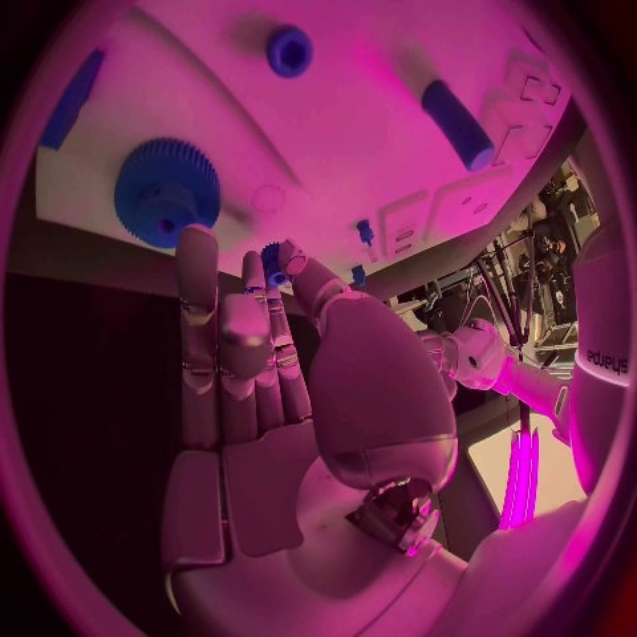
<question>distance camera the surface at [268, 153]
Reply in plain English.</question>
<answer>The surface at [268, 153] sits about 0.079m away.</answer>
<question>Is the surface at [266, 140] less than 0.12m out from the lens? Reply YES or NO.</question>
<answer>YES</answer>
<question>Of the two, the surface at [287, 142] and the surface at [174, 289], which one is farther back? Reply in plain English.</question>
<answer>The surface at [174, 289] lies farther out.</answer>
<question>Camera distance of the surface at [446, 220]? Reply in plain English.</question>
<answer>I'd estimate 0.182m.</answer>
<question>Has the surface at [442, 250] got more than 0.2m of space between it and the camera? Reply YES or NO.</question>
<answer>YES</answer>
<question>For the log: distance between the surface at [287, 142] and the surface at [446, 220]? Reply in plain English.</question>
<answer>Just about 0.220m.</answer>
